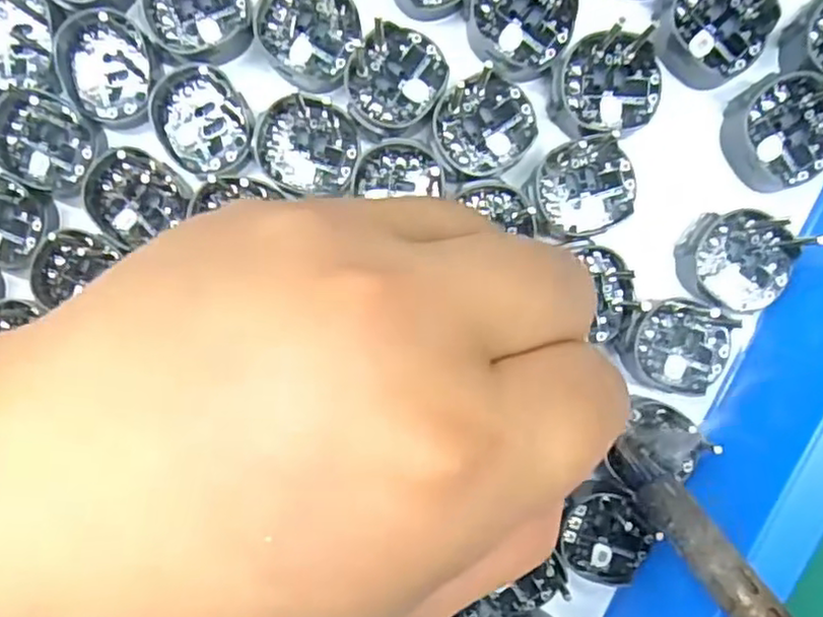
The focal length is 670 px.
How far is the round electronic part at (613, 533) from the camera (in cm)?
19.1
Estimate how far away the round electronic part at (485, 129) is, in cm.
18.0
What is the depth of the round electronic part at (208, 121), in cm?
18.4
